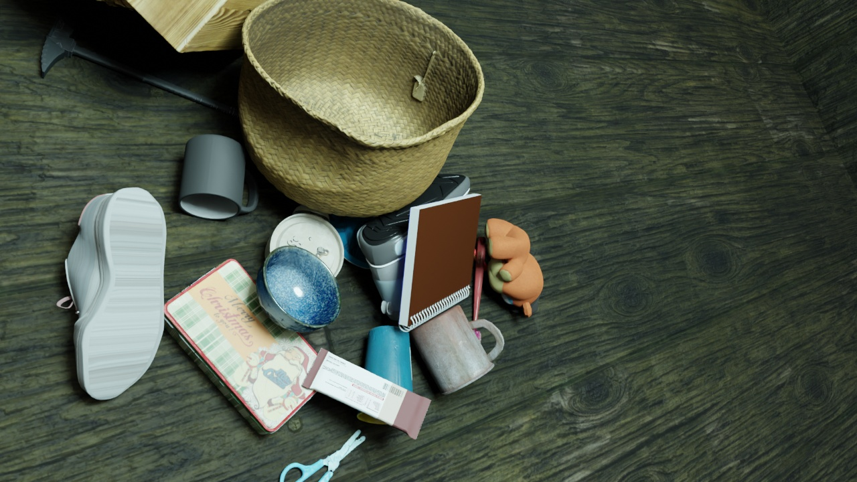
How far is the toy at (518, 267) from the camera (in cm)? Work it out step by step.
Opposite edges: (520, 227), (523, 314)
True span parallel to the image plane ≈ 14.2 cm
Apparent span = √((523 - 520)² + (314 - 227)²) = 87 px
Focal length ≈ 610 px
Depth = focal length × true span / apparent span = 610 × 14.2 / 87 = 99.6 cm
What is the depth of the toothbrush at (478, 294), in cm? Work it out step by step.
Opposite edges: (480, 236), (476, 336)
True span parallel to the image plane ≈ 16.5 cm
Apparent span = √((480 - 476)² + (336 - 236)²) = 100 px
Depth = focal length × true span / apparent span = 610 × 16.5 / 100 = 100.7 cm
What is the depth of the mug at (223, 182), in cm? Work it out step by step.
Opposite edges: (218, 134), (218, 219)
True span parallel to the image plane ≈ 11.5 cm
Apparent span = 219 - 134 = 85 px
Depth = focal length × true span / apparent span = 610 × 11.5 / 85 = 82.5 cm
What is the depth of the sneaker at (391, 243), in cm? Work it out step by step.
Opposite edges: (460, 175), (383, 314)
True span parallel to the image plane ≈ 24.5 cm
Apparent span = √((460 - 383)² + (314 - 175)²) = 159 px
Depth = focal length × true span / apparent span = 610 × 24.5 / 159 = 94.0 cm
